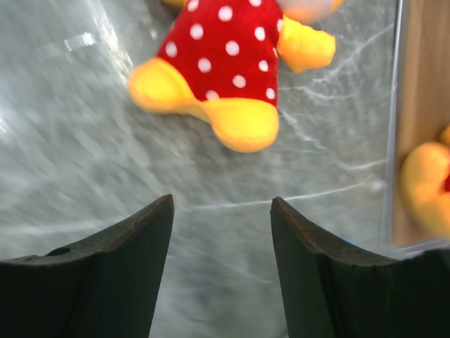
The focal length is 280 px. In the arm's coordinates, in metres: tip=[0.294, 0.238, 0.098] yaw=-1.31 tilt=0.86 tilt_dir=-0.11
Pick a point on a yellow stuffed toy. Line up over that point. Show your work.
Yellow stuffed toy: pixel (211, 72)
Where the gripper would land: (184, 181)
Error right in the image ≈ 0.004 m
Error up in the image ≈ 0.074 m
Image right, in the arm's axes = (cos(yaw), sin(yaw)) = (cos(-1.31), sin(-1.31)) = (0.258, -0.966)
Image up, in the arm's axes = (-sin(yaw), cos(yaw)) = (0.966, 0.258)
Move = error right · image right + error up · image up = 0.004 · (0.258, -0.966) + 0.074 · (0.966, 0.258) = (0.073, 0.015) m
Target = tip + move = (0.294, 0.238) + (0.073, 0.015) = (0.367, 0.253) m
Length of the move = √(0.073² + 0.015²) = 0.075 m
Lined up already (within 0.02 m)? 0.075 ≥ 0.02, so no
